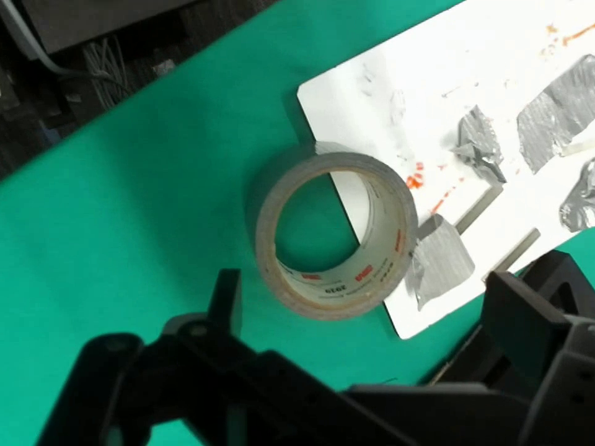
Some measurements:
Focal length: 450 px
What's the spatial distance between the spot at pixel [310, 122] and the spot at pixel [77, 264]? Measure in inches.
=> 6.6 inches or so.
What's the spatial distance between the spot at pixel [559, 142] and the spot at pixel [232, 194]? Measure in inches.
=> 9.9 inches or so.
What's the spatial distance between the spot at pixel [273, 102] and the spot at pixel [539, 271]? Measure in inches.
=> 10.0 inches or so.
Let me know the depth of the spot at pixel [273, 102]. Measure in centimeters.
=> Looks like 27.7 centimeters.
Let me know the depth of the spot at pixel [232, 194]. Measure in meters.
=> The camera is 0.286 meters from the spot at pixel [232, 194].
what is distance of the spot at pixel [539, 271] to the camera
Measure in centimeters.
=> Roughly 37.0 centimeters.
